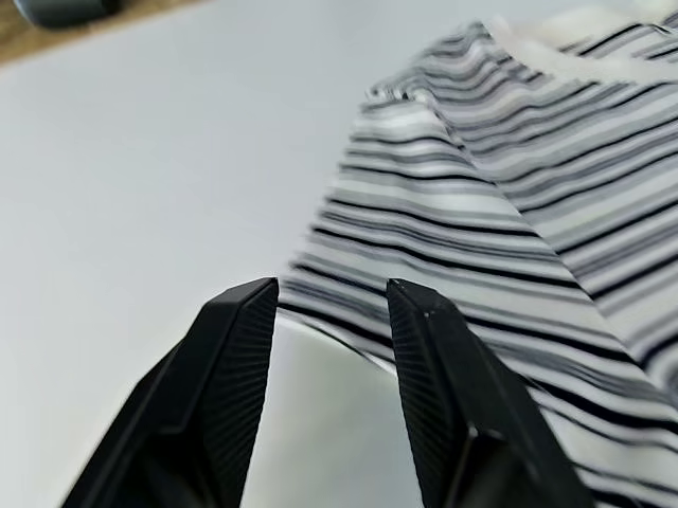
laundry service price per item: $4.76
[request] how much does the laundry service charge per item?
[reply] $4.76 per item
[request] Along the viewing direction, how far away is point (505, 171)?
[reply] 6.5 in
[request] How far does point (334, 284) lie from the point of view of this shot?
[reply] 5.2 in
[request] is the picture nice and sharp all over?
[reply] no, the gripper fingers look fairly sharp but the background is a bit blurry.
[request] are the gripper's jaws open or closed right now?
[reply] the jaws are open, with a gap between them.
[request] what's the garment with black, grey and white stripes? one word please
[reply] shirt
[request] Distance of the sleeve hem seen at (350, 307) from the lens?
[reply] 4.9 in
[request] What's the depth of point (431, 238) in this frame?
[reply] 5.7 in
